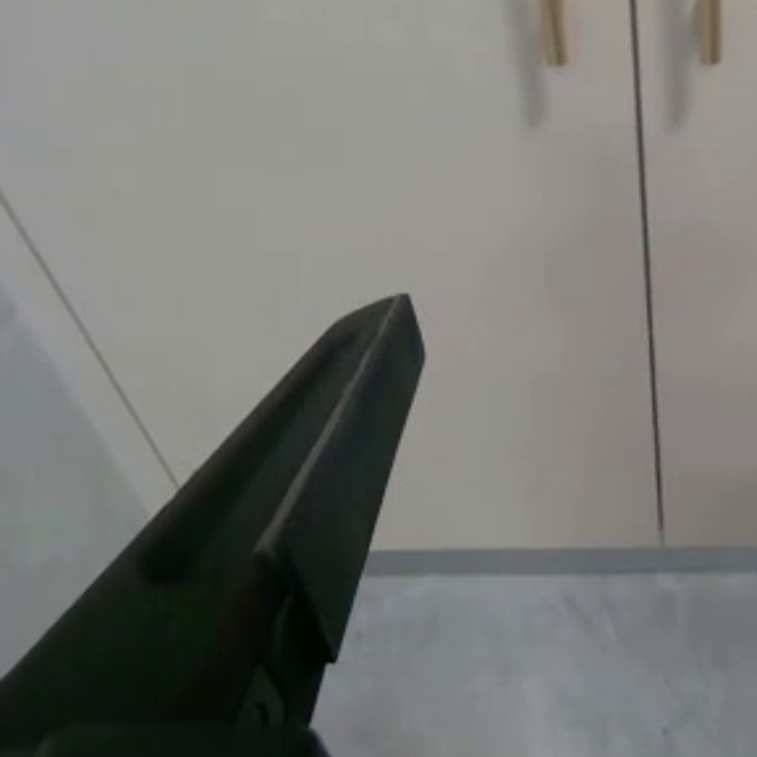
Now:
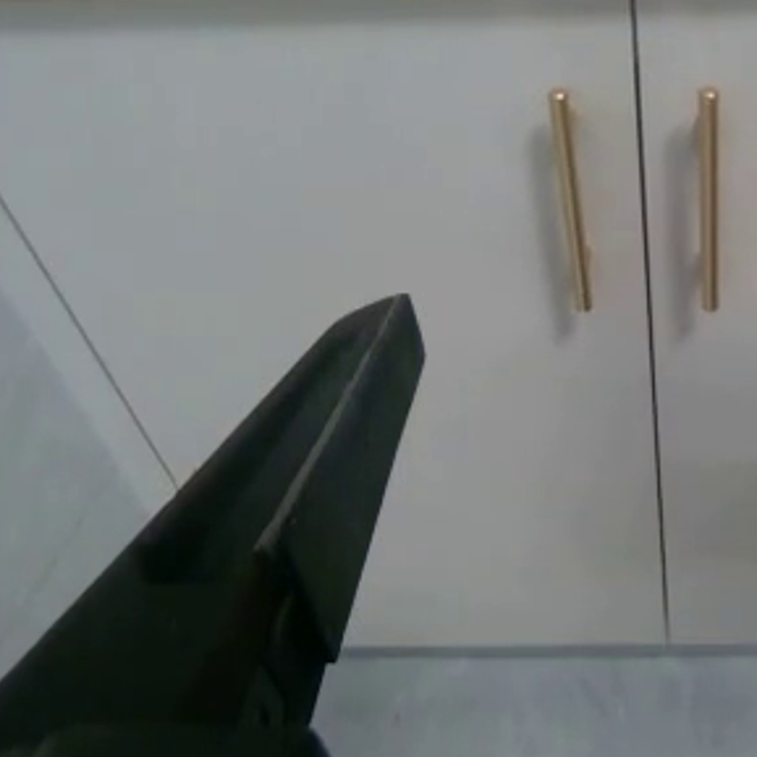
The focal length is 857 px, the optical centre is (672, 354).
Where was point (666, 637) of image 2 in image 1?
[661, 540]
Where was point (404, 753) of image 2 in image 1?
[364, 673]
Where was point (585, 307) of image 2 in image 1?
[558, 63]
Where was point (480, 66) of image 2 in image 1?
out of view
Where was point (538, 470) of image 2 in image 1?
[509, 309]
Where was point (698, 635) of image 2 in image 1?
[697, 535]
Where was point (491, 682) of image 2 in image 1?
[464, 598]
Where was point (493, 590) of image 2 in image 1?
[462, 474]
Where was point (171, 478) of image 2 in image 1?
[81, 320]
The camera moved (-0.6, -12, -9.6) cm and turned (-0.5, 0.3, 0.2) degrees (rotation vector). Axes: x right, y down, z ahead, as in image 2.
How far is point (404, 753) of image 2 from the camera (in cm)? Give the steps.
In image 1: (364, 673)
Lens distortion: small
Without the rotation = (364, 673) rotated by (0.5, -0.3, -0.2) degrees = (361, 666)
Parallax in y = 666 - 753 = -87 px
Pixels from centre = 666 - 354 = 312 px
Depth = (focal length · move down - pixels from centre · move ahead) / parallax = (857 · (-12) - 312 · (-9.6)) / (-87) = (-10284 - (-2995.2)) / (-87) = -7288.8 / (-87) = 83.8 cm
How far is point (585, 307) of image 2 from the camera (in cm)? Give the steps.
In image 1: (558, 63)
Lens distortion: small
Without the rotation = (558, 63) rotated by (0.5, -0.3, -0.2) degrees = (552, 55)
Parallax in y = 55 - 307 = -252 px
Pixels from centre = 55 - 354 = -299 px
Depth = (focal length · move down - pixels from centre · move ahead) / parallax = (857 · (-12) - (-299) · (-9.6)) / (-252) = (-10284 - 2870.4) / (-252) = -13154.4 / (-252) = 52.2 cm
